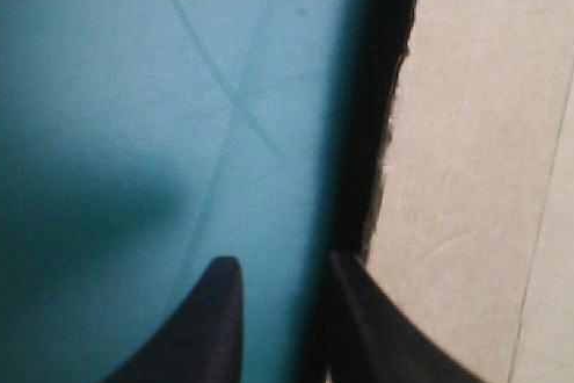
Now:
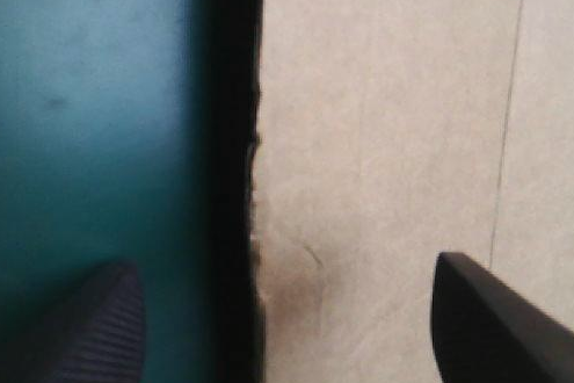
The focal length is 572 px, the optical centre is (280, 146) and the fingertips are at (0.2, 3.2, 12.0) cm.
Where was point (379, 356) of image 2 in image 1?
[450, 267]
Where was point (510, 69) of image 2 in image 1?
[568, 81]
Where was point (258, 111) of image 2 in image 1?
[410, 32]
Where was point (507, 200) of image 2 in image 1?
[555, 188]
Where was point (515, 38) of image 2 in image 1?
out of view
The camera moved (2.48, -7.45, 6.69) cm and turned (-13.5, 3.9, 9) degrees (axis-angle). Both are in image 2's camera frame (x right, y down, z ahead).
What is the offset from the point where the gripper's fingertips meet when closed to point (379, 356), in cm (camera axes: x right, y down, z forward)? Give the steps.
Same point in image 1: (450, 267)
Lens distortion: small
Corrected for the turn = (450, 267) rotated by (13.5, -3.9, -9) degrees = (412, 106)
Disparity in y = 106 − 356 = -250 px
Pixels from centre = 106 − 146 = -40 px
Depth = (focal length × move down − pixels from centre × move ahead) / disparity = (572 × (-7.45) − (-40) × 6.69) / (-250) = (-4261.4 − (-267.6)) / (-250) = -3993.8 / (-250) = 16.0 cm
Right of the camera = (x − centre x) × depth / focal length = (379 − 280) × 16.0 / 572 = 2.8 cm
Down from the camera = (y − centre y) × depth / focal length = (356 − 146) × 16.0 / 572 = 5.9 cm
From the fingertips = (right, down, depth) − fingertips = (2.8, 5.9, 16.0) − (0.2, 3.2, 12.0) = (2.6, 2.7, 4.0) cm
Between the fingers? no
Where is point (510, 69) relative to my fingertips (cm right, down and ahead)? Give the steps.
Same point in image 1: (568, 81)
Lens distortion: small
Corrected for the turn = (568, 81) rotated by (13.5, -3.9, -9) degrees = (513, -101)
Disparity in y = -101 − 69 = -170 px
Pixels from centre = -101 − 146 = -247 px
Depth = (focal length × move down − pixels from centre × move ahead) / disparity = (572 × (-7.45) − (-247) × 6.69) / (-170) = (-4261.4 − (-1652.43)) / (-170) = -2608.97 / (-170) = 15.3 cm
Right of the camera = (x − centre x) × depth / focal length = (510 − 280) × 15.3 / 572 = 6.2 cm
Down from the camera = (y − centre y) × depth / focal length = (69 − 146) × 15.3 / 572 = -2.1 cm
From the fingertips = (right, down, depth) − fingertips = (6.2, -2.1, 15.3) − (0.2, 3.2, 12.0) = (6.0, -5.3, 3.3) cm
Between the fingers? no
